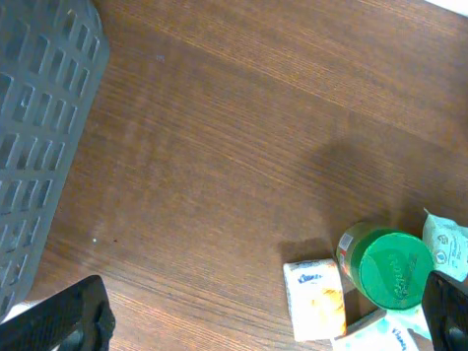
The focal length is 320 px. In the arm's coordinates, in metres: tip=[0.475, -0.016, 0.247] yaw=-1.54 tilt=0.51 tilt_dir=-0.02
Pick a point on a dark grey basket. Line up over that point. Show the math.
Dark grey basket: at (32, 48)
Going straight down, the gripper lands at: (260, 222)
Gap right in the image ≈ -0.166 m
Gap up in the image ≈ 0.133 m
Image right, in the arm's axes = (cos(yaw), sin(yaw)) = (cos(-1.54), sin(-1.54)) = (0.031, -1.000)
Image up, in the arm's axes = (-sin(yaw), cos(yaw)) = (1.000, 0.031)
Move = gap right * image right + gap up * image up = -0.166 * (0.031, -1.000) + 0.133 * (1.000, 0.031) = (0.128, 0.170) m
Target = tip + move = (0.475, -0.016) + (0.128, 0.170) = (0.603, 0.154) m
Length of the move = sqrt(0.128^2 + 0.170^2) = 0.213 m
Lined up to begin with (within 0.02 m)? 0.213 >= 0.02, so no
